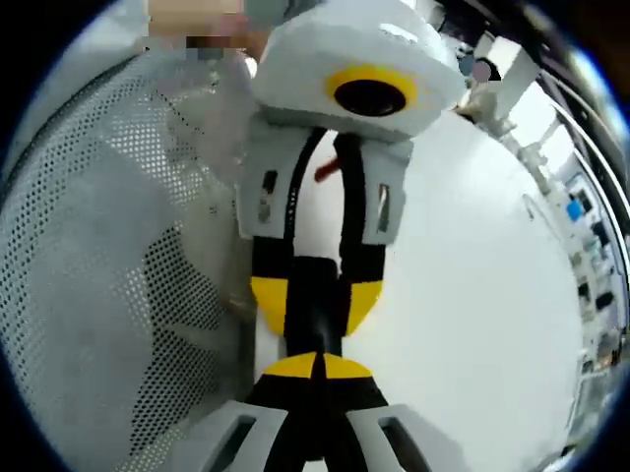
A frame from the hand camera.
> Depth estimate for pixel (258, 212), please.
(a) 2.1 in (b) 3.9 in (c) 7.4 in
b
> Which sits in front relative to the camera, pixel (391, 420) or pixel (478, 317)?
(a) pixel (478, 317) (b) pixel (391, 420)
b
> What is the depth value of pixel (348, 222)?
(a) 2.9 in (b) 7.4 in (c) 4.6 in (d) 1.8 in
c
